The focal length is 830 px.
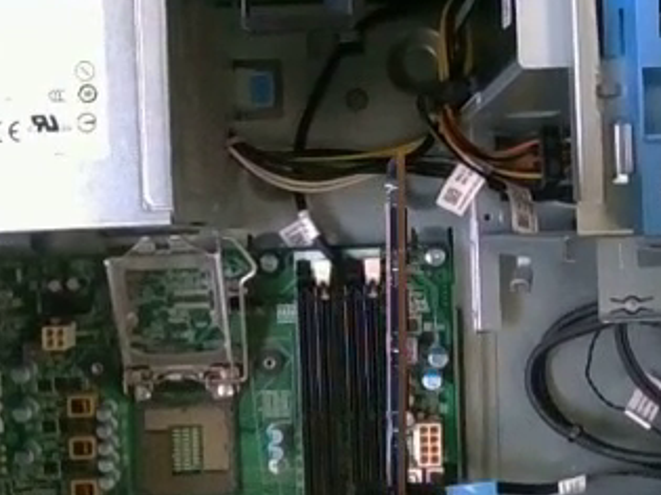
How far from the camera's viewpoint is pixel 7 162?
21.8cm

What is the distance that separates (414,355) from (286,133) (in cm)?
11.2

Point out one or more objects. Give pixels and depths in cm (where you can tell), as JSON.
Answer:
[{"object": "ram", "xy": [397, 330]}, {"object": "socket", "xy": [183, 456], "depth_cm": 36.0}]

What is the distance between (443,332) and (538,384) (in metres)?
0.052

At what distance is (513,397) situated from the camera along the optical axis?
1.226ft

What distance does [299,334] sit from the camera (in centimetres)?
35.4

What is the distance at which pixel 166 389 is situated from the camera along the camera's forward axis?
14.16 inches

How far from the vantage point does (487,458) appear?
0.373 m

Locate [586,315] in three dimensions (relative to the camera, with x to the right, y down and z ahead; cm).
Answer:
(11.4, 3.0, 36.7)

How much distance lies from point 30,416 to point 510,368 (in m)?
0.213

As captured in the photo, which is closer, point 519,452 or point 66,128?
point 66,128

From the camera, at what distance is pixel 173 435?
360mm

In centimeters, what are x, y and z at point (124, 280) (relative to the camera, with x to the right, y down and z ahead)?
(-8.5, 1.4, 34.3)

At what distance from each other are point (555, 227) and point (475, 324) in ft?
0.180

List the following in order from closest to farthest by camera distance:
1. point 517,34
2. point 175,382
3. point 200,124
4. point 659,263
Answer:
point 517,34 → point 200,124 → point 659,263 → point 175,382

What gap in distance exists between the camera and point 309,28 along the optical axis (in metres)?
0.223

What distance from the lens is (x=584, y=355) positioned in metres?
0.370

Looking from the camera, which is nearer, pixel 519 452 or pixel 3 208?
pixel 3 208
